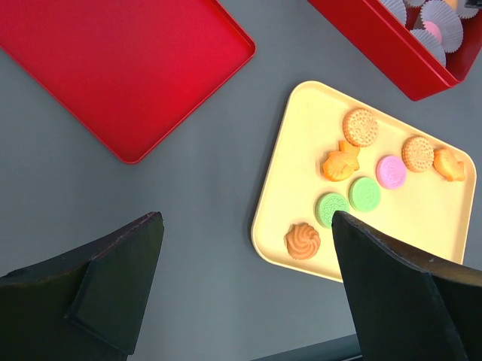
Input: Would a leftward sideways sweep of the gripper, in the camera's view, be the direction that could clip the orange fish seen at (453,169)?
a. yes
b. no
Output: b
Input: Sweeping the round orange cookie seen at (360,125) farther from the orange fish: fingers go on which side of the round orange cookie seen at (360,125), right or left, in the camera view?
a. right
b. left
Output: a
